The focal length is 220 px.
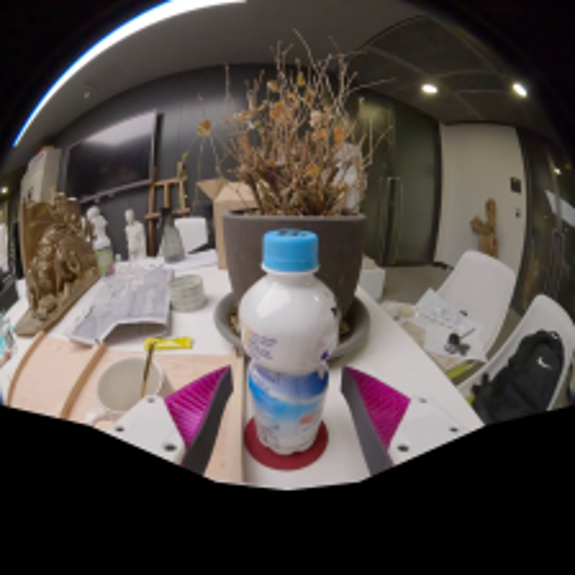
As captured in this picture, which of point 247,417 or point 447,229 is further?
point 447,229

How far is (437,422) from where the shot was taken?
68 millimetres

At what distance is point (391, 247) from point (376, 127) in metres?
1.799

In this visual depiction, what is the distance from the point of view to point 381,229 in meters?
2.902

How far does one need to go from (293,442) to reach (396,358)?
233 mm

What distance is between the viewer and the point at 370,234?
2.898m

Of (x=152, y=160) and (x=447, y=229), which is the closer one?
(x=152, y=160)

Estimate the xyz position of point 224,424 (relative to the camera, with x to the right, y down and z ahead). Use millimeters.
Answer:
(-72, 156, 209)

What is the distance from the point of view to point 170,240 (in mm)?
727

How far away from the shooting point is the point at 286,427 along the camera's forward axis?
0.147 m

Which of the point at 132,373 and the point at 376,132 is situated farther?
the point at 376,132

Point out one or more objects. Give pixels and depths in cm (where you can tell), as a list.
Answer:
- potted dried plant (299,180)
- bottle (288,360): 11.7 cm

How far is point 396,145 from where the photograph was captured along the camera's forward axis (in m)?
2.426

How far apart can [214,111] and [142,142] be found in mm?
846

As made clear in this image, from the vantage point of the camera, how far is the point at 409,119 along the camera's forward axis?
2272 mm

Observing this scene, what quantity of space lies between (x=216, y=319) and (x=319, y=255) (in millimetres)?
194

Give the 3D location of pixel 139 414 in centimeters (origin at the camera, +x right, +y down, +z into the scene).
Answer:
(-7.0, 6.1, 7.4)

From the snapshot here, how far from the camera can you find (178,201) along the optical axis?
2039mm
